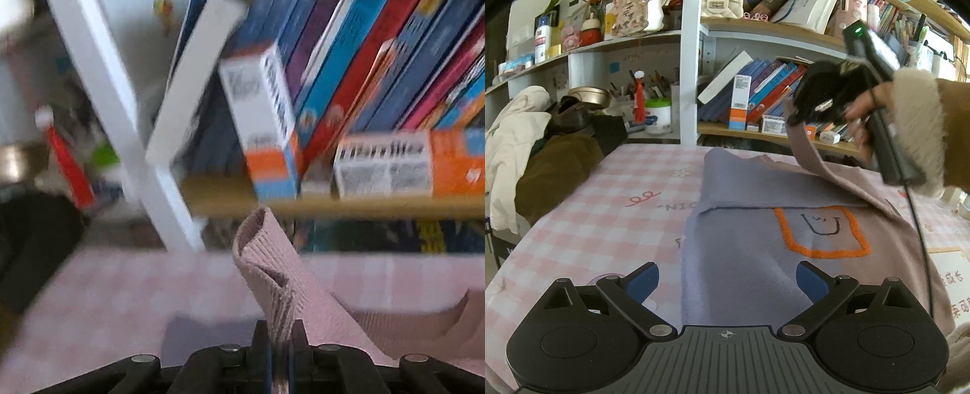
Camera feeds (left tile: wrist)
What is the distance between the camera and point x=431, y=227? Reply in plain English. The distance between the lens and point x=431, y=227 is 436 mm.
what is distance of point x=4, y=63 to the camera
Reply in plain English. From the look of it, point x=4, y=63 is 645 mm from the camera.
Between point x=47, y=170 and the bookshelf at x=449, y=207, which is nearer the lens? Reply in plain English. Between the bookshelf at x=449, y=207 and point x=47, y=170, the one more in the foreground is the bookshelf at x=449, y=207.
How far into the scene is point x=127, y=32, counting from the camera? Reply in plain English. The z-distance from the camera to point x=127, y=32 is 413 mm.
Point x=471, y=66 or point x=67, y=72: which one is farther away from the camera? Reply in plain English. Of point x=471, y=66 and point x=67, y=72, the camera is farther from point x=67, y=72.
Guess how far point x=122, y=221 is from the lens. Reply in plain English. Measured from the camera, point x=122, y=221 is 557 mm away.
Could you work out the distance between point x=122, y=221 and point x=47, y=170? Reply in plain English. The distance separating point x=122, y=221 and point x=47, y=170 is roughly 173 mm.
